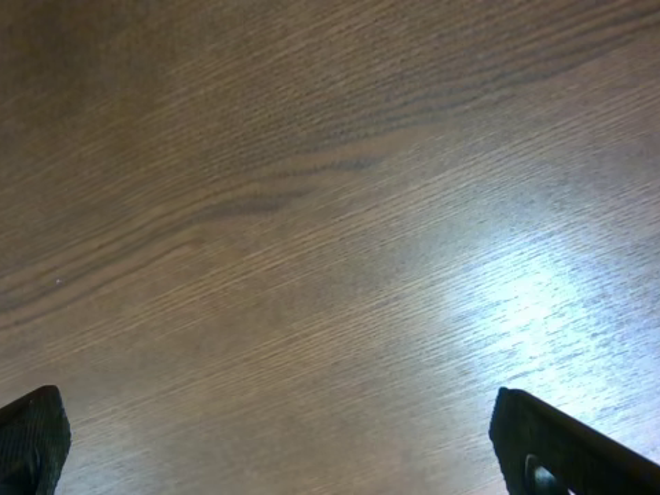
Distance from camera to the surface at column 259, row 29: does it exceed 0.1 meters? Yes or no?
Yes.
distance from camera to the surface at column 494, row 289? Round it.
Somewhere near 0.26 meters.
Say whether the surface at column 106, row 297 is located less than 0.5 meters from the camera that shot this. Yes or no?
Yes.
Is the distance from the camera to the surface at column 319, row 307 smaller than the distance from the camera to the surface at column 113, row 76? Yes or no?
No.
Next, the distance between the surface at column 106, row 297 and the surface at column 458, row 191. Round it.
approx 0.20 meters
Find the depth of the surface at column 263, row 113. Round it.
0.22 meters from the camera.
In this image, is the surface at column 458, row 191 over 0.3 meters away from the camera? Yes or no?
No.
